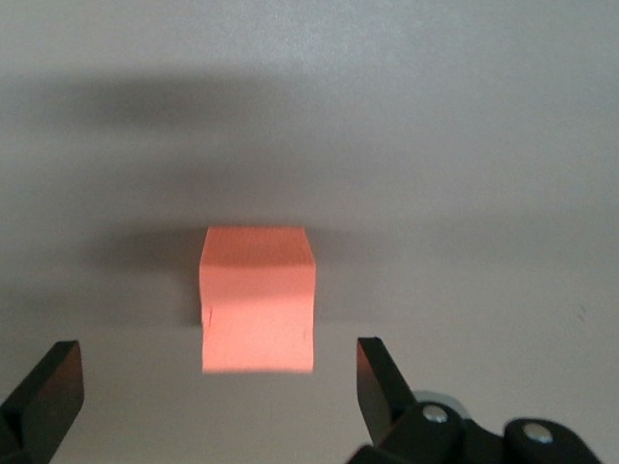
The forward offset of the orange block from the gripper's fingertips along the tool axis is 7 centimeters.
Relative to the end effector, the orange block falls on the right.
